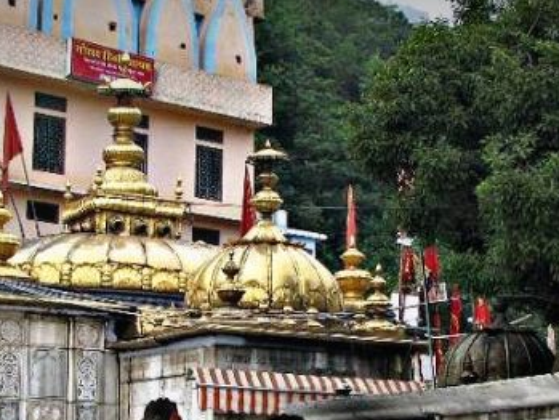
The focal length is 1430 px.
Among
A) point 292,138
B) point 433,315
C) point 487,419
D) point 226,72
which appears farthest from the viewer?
point 292,138

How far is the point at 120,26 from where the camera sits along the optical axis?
140ft

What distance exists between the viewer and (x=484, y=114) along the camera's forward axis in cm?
1979

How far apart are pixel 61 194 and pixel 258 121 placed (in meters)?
7.23

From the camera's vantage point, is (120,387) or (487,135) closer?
(487,135)

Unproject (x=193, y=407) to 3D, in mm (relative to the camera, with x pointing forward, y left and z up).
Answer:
(23022, 1402, -3205)

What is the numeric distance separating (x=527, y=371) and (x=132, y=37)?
2695cm

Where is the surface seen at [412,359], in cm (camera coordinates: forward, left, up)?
(2510, -234, -264)

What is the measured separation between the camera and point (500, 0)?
21.7 meters

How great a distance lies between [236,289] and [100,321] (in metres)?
3.28

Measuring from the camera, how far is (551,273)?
18.9 m

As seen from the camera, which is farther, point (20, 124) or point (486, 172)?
point (20, 124)

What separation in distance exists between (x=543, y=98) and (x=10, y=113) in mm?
16896

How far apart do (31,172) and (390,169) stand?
2062 cm

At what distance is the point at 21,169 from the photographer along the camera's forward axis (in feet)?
130

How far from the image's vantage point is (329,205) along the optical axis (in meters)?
53.6

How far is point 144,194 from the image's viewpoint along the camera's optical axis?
2941 cm

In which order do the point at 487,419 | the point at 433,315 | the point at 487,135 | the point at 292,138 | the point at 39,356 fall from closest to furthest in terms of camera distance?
the point at 487,419 < the point at 487,135 < the point at 39,356 < the point at 433,315 < the point at 292,138

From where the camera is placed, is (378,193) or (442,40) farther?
(378,193)

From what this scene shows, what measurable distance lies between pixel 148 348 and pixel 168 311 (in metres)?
0.78

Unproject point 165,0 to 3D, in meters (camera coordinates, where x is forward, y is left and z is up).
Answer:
(44.15, 3.50, 6.42)

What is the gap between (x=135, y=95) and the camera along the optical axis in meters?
30.9

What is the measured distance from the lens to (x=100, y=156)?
4150 centimetres
